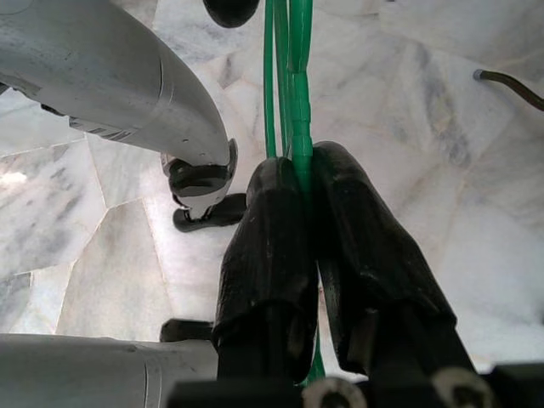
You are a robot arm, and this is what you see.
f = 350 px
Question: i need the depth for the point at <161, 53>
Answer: About 28.3 centimetres

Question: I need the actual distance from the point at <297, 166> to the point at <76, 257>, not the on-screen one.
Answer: About 84.9 centimetres

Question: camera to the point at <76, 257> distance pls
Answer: About 78.6 centimetres

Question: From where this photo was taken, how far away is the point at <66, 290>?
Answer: About 76.5 centimetres

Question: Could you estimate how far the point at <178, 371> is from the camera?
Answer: About 27.1 centimetres

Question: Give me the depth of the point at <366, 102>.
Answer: About 89.5 centimetres

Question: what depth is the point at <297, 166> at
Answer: About 8.2 centimetres

